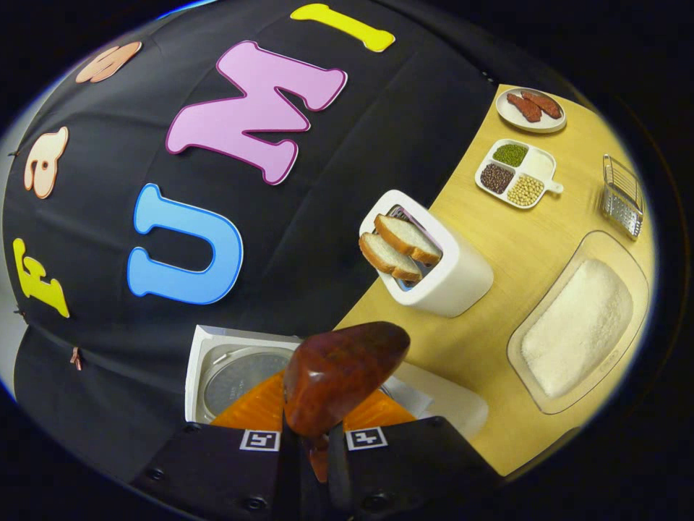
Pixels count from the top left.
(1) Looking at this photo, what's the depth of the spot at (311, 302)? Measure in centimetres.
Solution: The depth is 64cm.
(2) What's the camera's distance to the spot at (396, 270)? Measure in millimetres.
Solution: It's 325mm away.
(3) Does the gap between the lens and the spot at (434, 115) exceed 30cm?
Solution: Yep.
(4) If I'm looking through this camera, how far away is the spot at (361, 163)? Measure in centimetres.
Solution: Roughly 50cm.
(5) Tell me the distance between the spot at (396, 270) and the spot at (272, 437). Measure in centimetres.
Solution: About 29cm, straight-line.
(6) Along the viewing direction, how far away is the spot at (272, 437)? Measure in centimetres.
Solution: I'd say 6cm.
